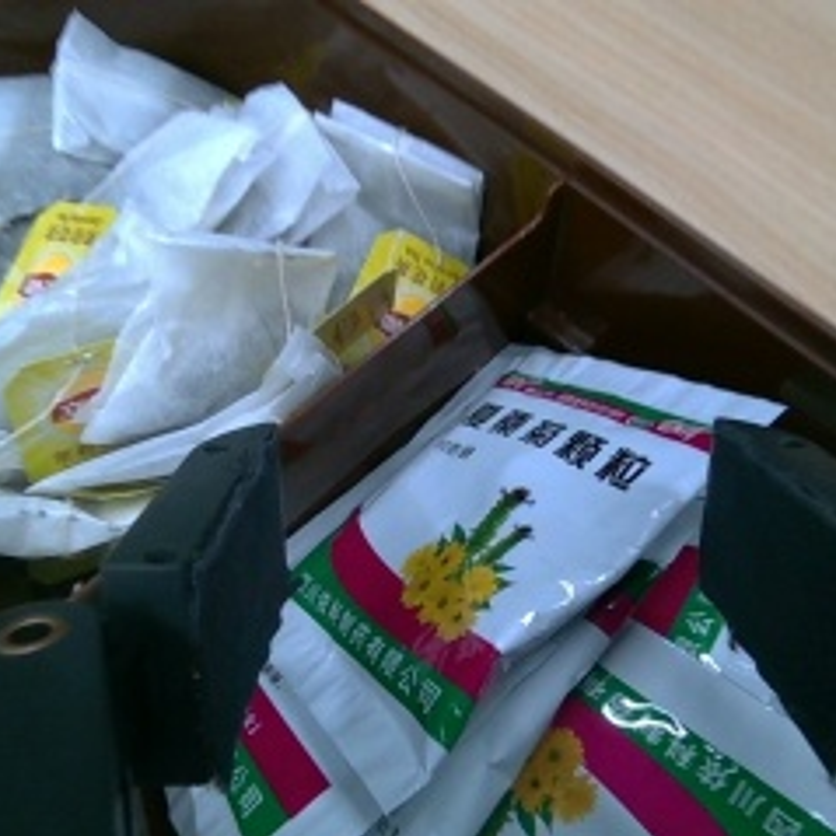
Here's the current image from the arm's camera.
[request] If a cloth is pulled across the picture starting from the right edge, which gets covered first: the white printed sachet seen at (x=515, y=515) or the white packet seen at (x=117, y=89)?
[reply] the white printed sachet
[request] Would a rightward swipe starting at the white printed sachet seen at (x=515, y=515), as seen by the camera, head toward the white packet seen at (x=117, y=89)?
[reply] no
